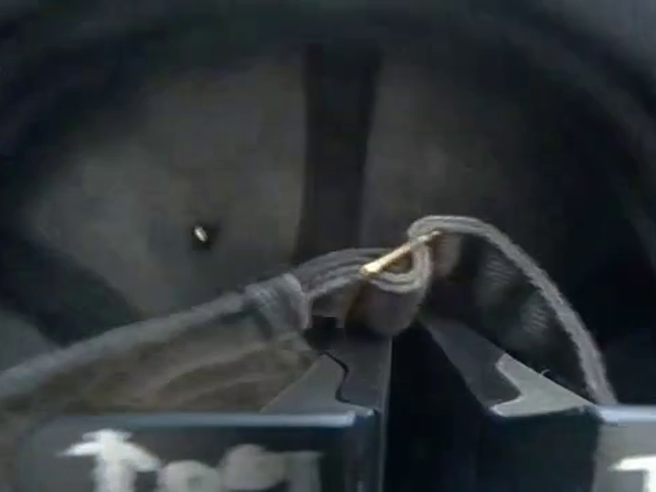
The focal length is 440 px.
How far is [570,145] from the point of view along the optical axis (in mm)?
117

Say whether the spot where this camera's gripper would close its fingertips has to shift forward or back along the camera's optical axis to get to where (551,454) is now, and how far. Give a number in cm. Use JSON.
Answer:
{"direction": "back", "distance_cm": 6.5}

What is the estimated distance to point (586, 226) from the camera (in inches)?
4.57

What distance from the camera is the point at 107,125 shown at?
0.141 m

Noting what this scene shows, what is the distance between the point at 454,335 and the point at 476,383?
1.7 cm

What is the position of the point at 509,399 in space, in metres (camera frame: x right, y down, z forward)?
(0.025, 0.021, 0.058)

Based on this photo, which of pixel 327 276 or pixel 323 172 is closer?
pixel 327 276

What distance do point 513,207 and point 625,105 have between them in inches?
1.45

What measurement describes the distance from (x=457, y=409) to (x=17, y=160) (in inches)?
5.73

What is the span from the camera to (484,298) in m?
0.108

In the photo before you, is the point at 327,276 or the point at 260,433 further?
the point at 327,276

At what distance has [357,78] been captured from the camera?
0.422 feet

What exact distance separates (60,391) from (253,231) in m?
0.064

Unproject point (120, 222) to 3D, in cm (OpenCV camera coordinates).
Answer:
(-6.5, -0.8, 14.5)

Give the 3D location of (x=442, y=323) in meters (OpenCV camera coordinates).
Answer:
(0.023, 0.015, 0.087)

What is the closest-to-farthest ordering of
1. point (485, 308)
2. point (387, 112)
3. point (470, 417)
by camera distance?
point (470, 417) < point (485, 308) < point (387, 112)

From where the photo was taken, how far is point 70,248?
145mm

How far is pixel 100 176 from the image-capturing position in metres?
0.144

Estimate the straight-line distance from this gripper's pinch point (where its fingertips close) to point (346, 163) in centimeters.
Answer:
5.1

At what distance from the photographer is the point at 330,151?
133mm

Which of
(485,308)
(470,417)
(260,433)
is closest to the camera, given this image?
(260,433)

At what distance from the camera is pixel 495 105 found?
0.399 ft

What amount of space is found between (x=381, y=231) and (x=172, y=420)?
3.74 inches

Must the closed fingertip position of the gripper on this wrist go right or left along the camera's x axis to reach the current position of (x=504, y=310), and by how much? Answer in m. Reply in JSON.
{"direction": "right", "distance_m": 0.023}

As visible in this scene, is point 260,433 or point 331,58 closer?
point 260,433

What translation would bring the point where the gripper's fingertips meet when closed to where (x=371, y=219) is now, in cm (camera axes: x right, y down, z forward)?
(-0.7, -2.6, 1.9)
